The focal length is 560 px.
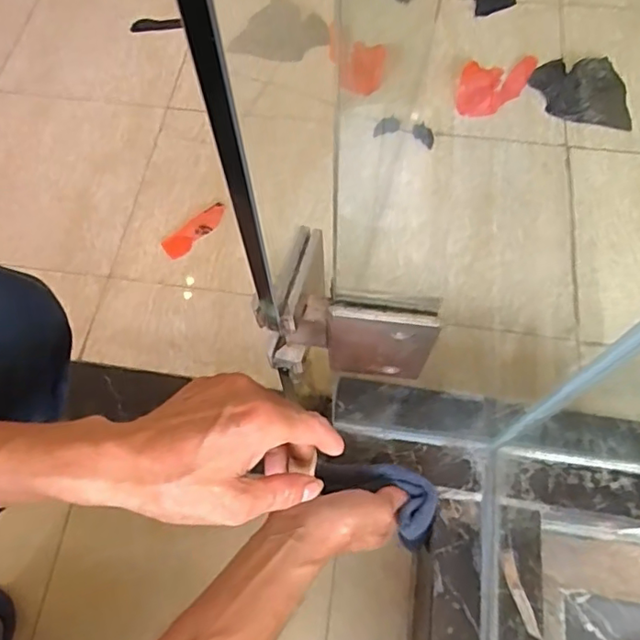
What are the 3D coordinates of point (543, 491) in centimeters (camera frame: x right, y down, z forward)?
(19.6, 15.0, 50.9)

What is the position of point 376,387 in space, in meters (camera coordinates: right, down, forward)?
(0.053, 0.064, 0.543)

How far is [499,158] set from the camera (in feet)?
2.566

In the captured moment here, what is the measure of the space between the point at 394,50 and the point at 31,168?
1.914ft

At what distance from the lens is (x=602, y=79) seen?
816 mm

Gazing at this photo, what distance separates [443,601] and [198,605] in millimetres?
208

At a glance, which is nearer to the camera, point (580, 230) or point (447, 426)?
point (447, 426)

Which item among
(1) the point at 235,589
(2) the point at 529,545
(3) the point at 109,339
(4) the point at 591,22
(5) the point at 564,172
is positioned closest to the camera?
(1) the point at 235,589

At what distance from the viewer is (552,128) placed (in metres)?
0.802

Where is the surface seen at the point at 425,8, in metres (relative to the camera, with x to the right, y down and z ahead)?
(0.174, -0.515, 0.913)

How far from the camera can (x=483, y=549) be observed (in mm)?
492

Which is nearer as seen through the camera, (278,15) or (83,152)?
(83,152)

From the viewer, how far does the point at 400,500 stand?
505 millimetres

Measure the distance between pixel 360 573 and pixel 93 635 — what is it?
1.002ft

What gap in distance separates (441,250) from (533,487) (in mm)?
327

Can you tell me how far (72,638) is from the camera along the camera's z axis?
62.8cm

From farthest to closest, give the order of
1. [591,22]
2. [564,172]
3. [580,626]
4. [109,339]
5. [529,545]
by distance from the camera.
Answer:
[591,22] → [564,172] → [109,339] → [580,626] → [529,545]

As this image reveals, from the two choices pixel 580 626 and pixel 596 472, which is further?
pixel 580 626

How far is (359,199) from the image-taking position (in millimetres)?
767

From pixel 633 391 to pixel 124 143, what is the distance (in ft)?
2.422

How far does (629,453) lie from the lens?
1.690 feet

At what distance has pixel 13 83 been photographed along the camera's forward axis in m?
0.859

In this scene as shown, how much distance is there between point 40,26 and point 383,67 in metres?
0.573
